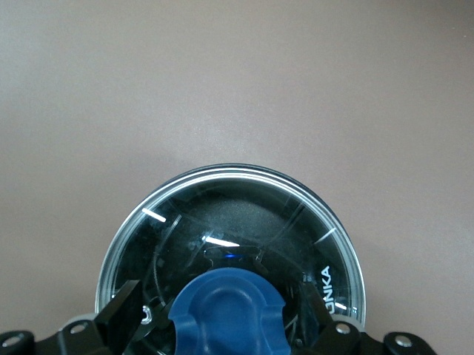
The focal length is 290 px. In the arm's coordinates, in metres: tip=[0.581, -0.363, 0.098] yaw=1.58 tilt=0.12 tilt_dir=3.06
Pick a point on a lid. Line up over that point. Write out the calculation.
Lid: pixel (239, 216)
Spot straight below the gripper: (221, 289)
Gap right in the image ≈ 0.011 m
Gap up in the image ≈ 0.039 m
Image right, in the arm's axes = (cos(yaw), sin(yaw)) = (cos(1.58), sin(1.58)) = (-0.009, 1.000)
Image up, in the arm's axes = (-sin(yaw), cos(yaw)) = (-1.000, -0.009)
Move = gap right · image right + gap up · image up = 0.011 · (-0.009, 1.000) + 0.039 · (-1.000, -0.009) = (-0.039, 0.011) m
New position = tip + move = (0.581, -0.363) + (-0.039, 0.011) = (0.542, -0.352) m
Distance to move = √((-0.039)² + 0.011²) = 0.041 m
Lined up already (within 0.02 m)? 0.041 ≥ 0.02, so no
